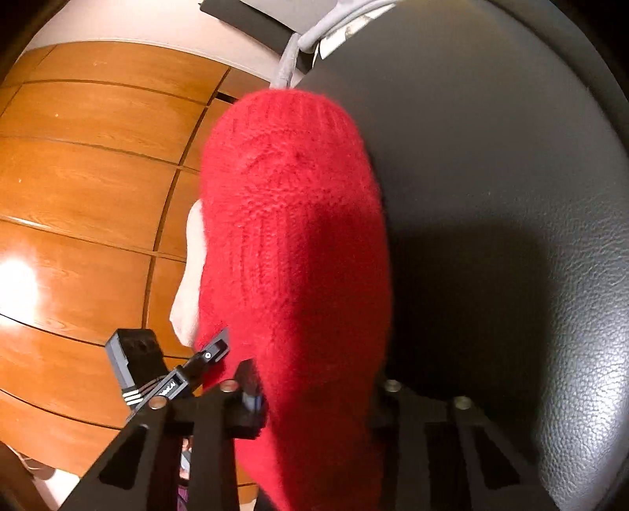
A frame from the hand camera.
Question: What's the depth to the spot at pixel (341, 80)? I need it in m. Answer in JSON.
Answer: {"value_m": 0.180}

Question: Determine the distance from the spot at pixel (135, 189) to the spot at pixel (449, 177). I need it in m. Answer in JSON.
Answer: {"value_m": 1.082}

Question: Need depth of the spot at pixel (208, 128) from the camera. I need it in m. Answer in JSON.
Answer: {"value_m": 0.923}

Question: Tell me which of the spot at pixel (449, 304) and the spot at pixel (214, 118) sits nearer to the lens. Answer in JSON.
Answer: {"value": "spot at pixel (449, 304)"}

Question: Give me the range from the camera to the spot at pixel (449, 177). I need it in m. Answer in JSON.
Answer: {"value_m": 0.087}

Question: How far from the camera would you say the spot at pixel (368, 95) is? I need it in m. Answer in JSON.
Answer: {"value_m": 0.142}

